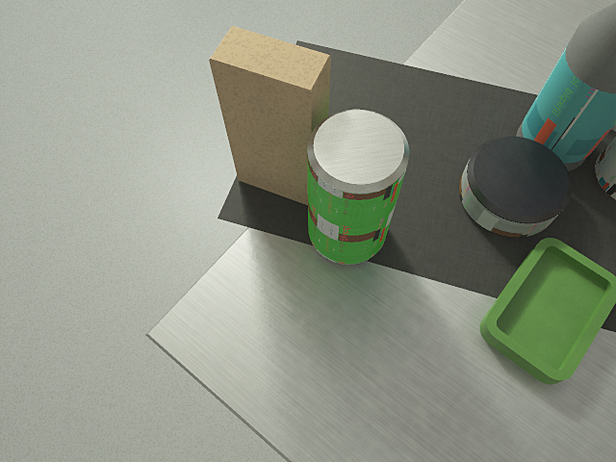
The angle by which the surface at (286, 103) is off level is 90 degrees.
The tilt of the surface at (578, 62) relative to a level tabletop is 90 degrees.
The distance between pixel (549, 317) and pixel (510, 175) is 11.6 cm.
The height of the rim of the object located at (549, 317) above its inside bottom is 1.0 cm.
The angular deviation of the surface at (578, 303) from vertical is 90 degrees.
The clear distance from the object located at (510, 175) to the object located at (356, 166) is 7.0 cm.
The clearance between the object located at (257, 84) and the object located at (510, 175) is 11.8 cm.
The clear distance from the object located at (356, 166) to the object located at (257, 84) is 0.5 cm.
